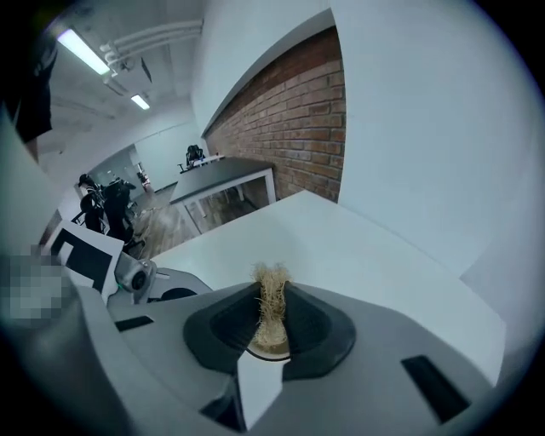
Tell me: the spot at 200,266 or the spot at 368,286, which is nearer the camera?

The spot at 368,286.

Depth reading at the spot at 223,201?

222.1cm.

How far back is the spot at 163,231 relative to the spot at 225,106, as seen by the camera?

67.0cm.

